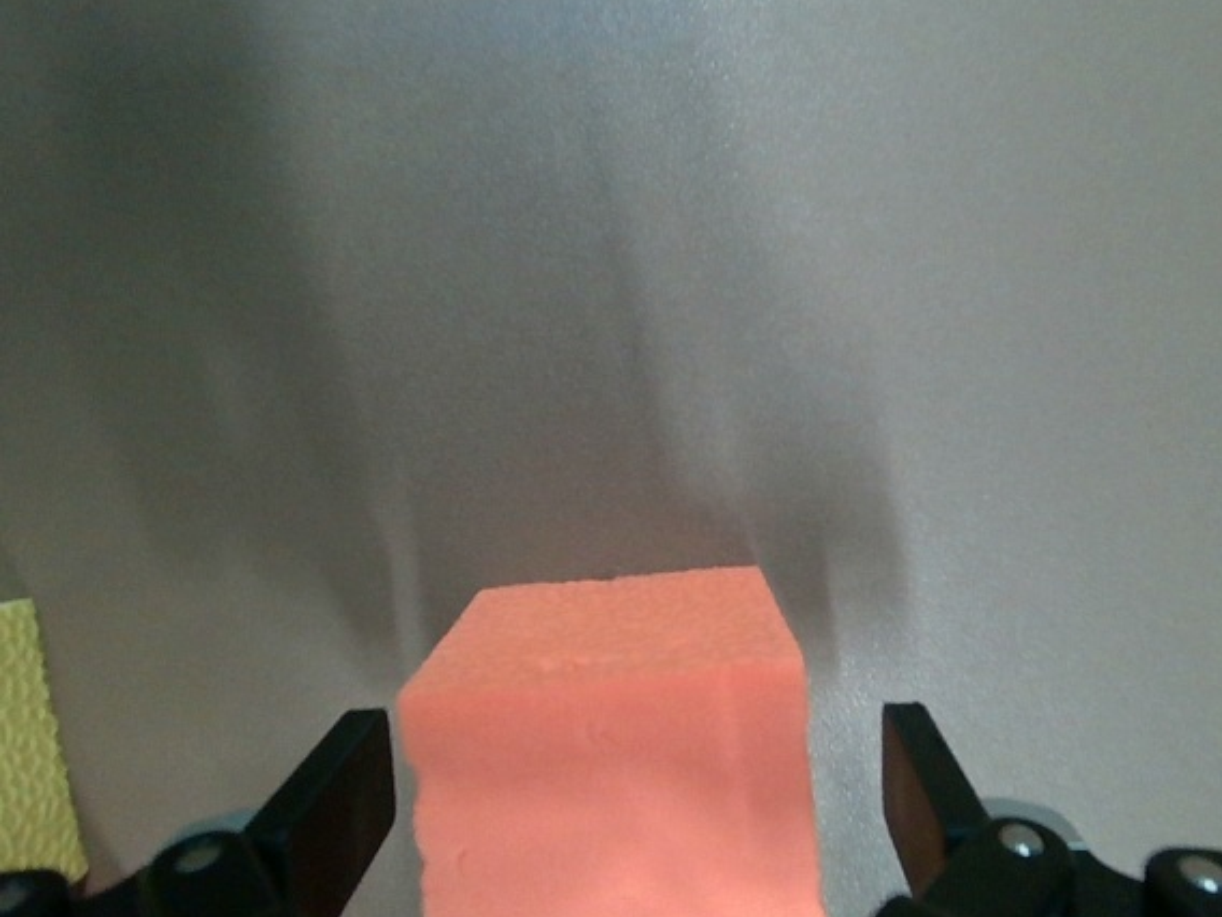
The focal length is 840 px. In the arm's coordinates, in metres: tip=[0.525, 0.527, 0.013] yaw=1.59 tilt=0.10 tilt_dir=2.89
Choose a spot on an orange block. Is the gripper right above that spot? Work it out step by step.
Orange block: pixel (605, 732)
Going straight down, the gripper lands at: (638, 715)
Gap right in the image ≈ -0.004 m
Gap up in the image ≈ 0.013 m (as if seen from straight overhead; perspective puts the point's pixel below the landing spot)
Image right, in the arm's axes = (cos(yaw), sin(yaw)) = (cos(1.59), sin(1.59)) = (-0.019, 1.000)
Image up, in the arm's axes = (-sin(yaw), cos(yaw)) = (-1.000, -0.019)
Move = gap right * image right + gap up * image up = -0.004 * (-0.019, 1.000) + 0.013 * (-1.000, -0.019) = (-0.013, -0.004) m
New position = tip + move = (0.525, 0.527) + (-0.013, -0.004) = (0.512, 0.523) m
Length of the move = sqrt((-0.013)^2 + (-0.004)^2) = 0.014 m
Lined up (within 0.02 m)? 0.014 < 0.02, so yes
